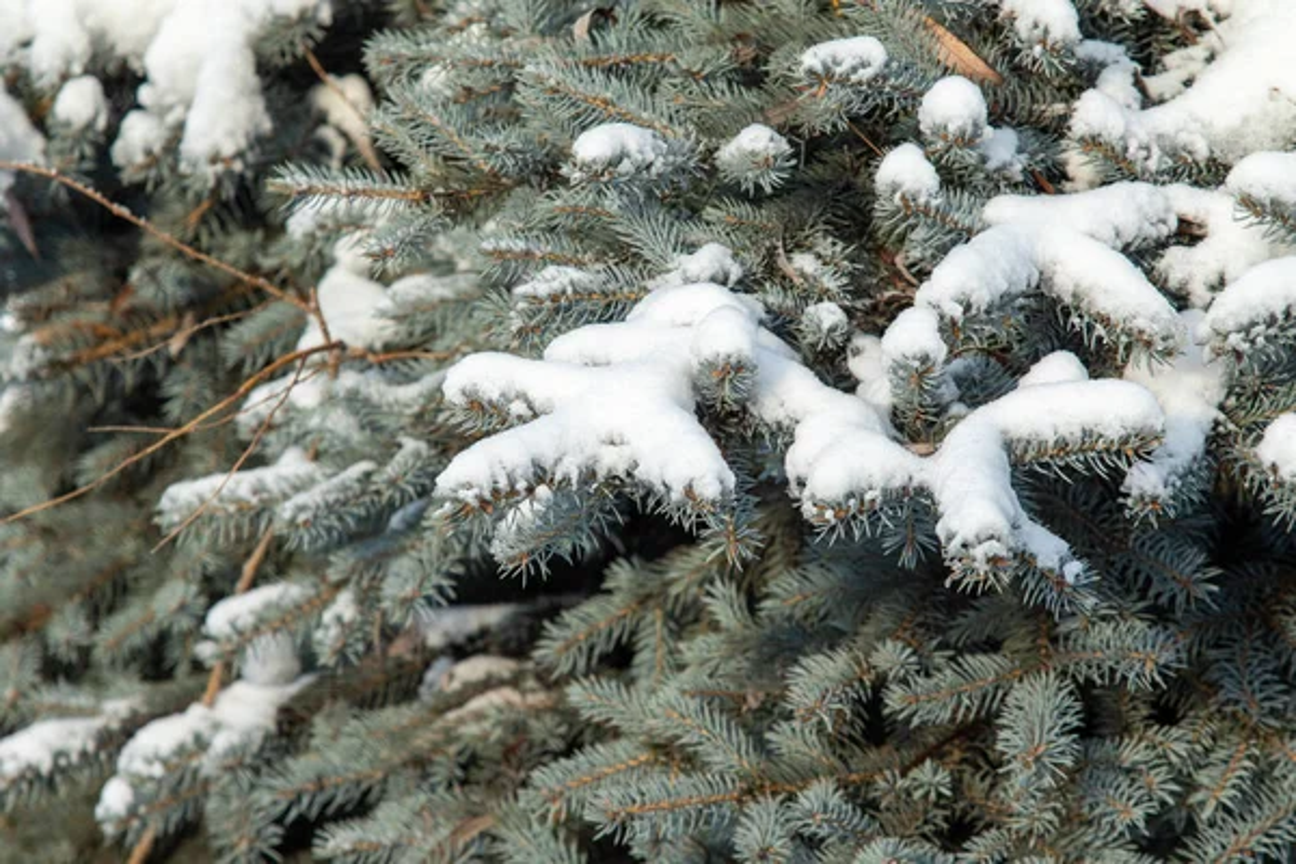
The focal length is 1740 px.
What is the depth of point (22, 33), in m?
1.585
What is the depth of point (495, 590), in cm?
167.0
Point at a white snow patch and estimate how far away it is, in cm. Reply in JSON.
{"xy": [843, 61], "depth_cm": 109.2}
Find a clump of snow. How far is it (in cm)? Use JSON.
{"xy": [826, 424], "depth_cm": 103.3}
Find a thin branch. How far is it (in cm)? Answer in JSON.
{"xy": [238, 461], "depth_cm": 141.1}
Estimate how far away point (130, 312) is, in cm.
169.8
